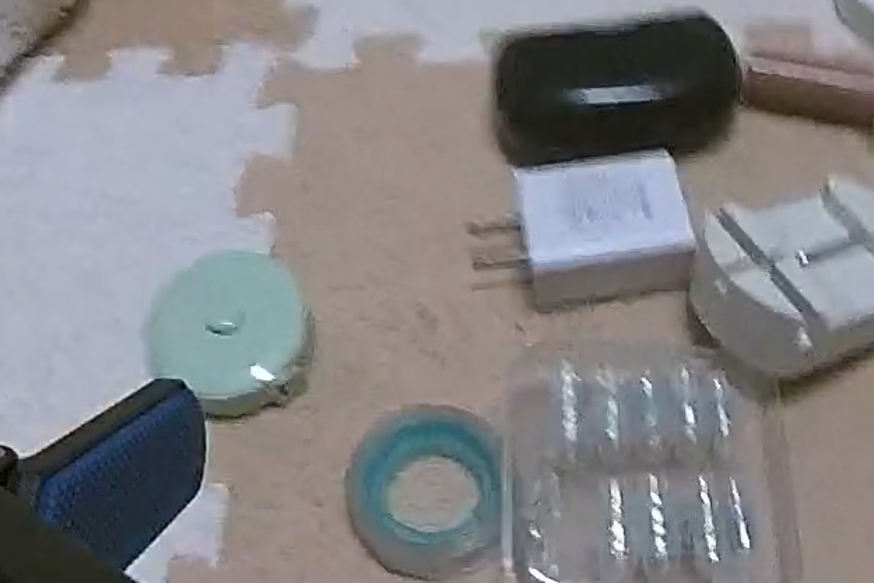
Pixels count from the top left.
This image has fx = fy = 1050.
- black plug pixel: Not in the image.
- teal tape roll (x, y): x=420, y=487
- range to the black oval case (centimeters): 32
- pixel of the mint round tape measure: x=228, y=334
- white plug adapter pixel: x=600, y=224
